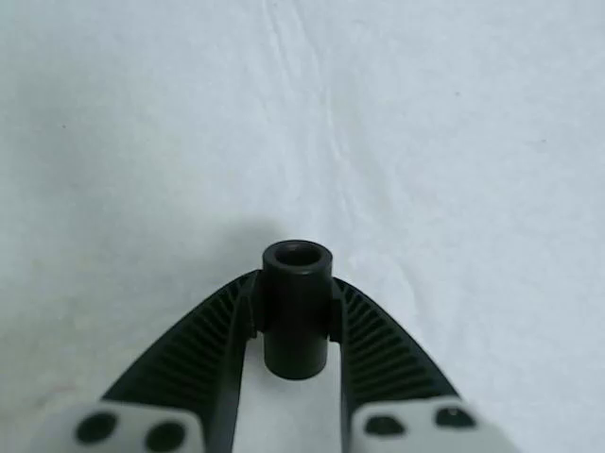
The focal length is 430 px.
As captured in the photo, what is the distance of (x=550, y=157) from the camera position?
0.443 feet

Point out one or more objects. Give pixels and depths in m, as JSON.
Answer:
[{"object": "black sleeve", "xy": [298, 316], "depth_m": 0.123}]

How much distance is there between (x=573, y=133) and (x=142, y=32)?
0.14 meters

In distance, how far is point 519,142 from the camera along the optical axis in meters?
0.14

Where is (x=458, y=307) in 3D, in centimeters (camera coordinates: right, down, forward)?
(4.8, 2.6, 13.8)

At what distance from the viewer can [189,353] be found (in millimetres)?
95

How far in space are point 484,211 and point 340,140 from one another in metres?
0.05

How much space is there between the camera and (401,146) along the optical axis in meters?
0.14

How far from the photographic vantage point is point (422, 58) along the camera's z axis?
137 mm

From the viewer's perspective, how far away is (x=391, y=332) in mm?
104

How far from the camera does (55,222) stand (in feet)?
0.48

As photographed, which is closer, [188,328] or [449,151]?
[188,328]

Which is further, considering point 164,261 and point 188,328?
point 164,261

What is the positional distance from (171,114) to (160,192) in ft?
0.09

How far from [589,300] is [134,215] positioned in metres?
0.15

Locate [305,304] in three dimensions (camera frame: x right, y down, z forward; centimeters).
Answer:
(-0.1, 2.2, 12.1)

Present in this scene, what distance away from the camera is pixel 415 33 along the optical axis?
0.14 meters

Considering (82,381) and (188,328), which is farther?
(82,381)
